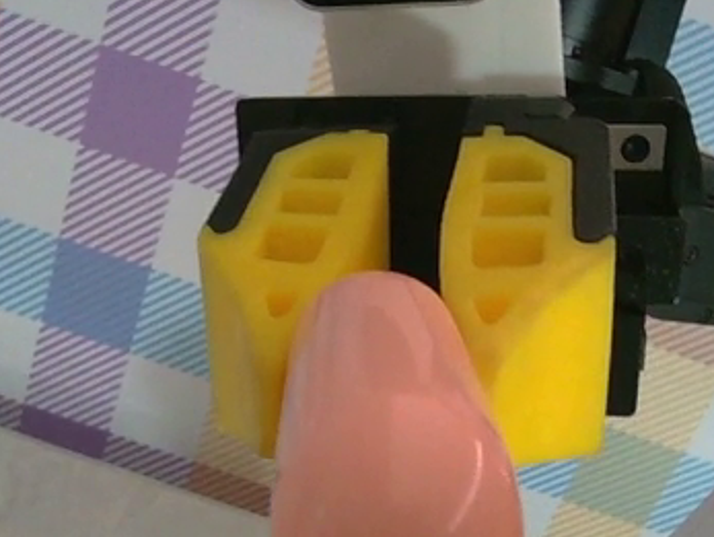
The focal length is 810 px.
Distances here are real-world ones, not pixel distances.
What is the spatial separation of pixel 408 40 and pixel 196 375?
637mm

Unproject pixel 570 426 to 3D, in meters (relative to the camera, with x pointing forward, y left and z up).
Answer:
(0.112, -0.030, -0.022)

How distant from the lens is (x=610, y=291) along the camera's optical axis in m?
0.11

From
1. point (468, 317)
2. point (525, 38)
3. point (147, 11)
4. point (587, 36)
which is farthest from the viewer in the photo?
point (147, 11)

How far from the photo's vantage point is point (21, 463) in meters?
0.68

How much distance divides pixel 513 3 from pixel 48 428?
74.8cm

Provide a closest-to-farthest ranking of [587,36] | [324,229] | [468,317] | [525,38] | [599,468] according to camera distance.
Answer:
[468,317] < [324,229] < [525,38] < [587,36] < [599,468]

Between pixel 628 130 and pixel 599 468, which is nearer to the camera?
pixel 628 130

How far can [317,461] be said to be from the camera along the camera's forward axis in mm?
69

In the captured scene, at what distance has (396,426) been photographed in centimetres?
6.7

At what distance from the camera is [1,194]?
0.74m

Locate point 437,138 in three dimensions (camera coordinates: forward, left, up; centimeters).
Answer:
(16.2, -1.6, 2.5)

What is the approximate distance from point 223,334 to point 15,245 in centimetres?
69.7

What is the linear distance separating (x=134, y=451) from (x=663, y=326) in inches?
20.35

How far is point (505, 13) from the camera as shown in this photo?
6.43 inches

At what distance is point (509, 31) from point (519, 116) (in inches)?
0.97

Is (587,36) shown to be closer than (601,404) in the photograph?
No

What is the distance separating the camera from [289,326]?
10.8cm

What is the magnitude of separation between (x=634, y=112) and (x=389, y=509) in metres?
0.13

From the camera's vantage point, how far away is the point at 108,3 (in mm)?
688

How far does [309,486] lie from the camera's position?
0.07 meters

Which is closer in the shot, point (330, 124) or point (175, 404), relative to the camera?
point (330, 124)

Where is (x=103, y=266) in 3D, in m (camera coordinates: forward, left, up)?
(0.748, 0.231, 0.001)
